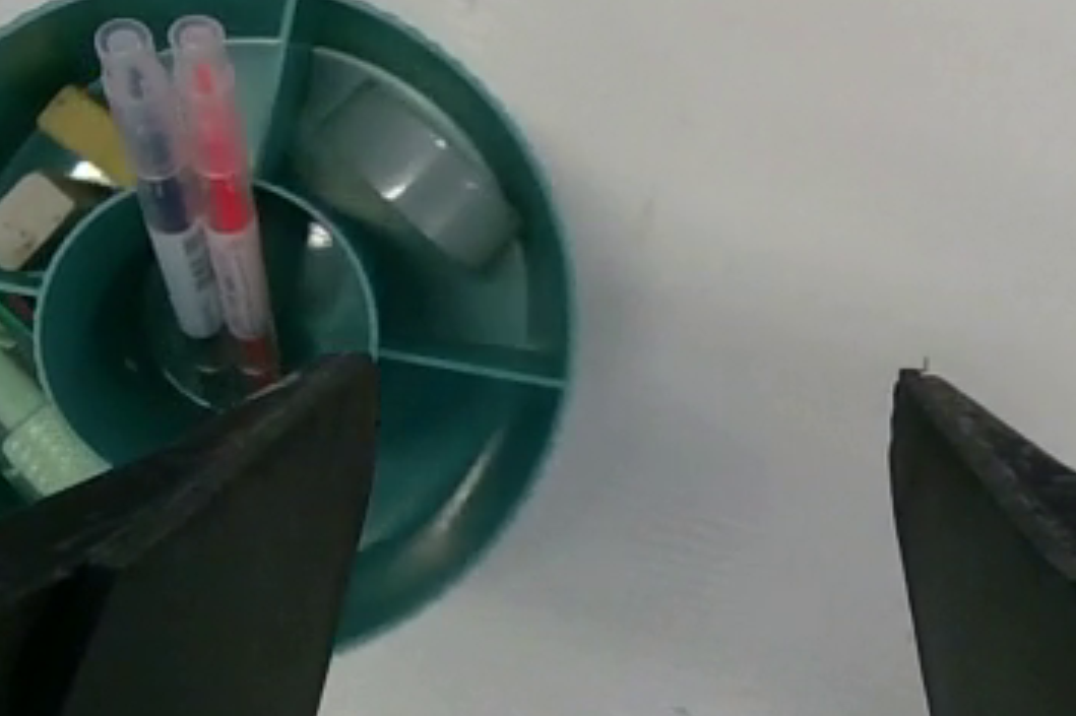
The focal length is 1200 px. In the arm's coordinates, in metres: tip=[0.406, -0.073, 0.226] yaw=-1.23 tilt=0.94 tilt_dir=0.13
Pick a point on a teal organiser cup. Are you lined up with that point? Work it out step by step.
Teal organiser cup: pixel (413, 245)
Going straight down, the gripper lands at: (500, 349)
Gap right in the picture ≈ -0.019 m
Gap up in the picture ≈ 0.024 m
Picture right, in the arm's axes = (cos(yaw), sin(yaw)) = (cos(-1.23), sin(-1.23)) = (0.334, -0.942)
Picture up, in the arm's axes = (-sin(yaw), cos(yaw)) = (0.942, 0.334)
Move = gap right * picture right + gap up * picture up = -0.019 * (0.334, -0.942) + 0.024 * (0.942, 0.334) = (0.016, 0.026) m
Goal = tip + move = (0.406, -0.073) + (0.016, 0.026) = (0.422, -0.047) m
Distance to move = sqrt(0.016^2 + 0.026^2) = 0.031 m
Lined up (within 0.02 m)? 0.031 >= 0.02, so no
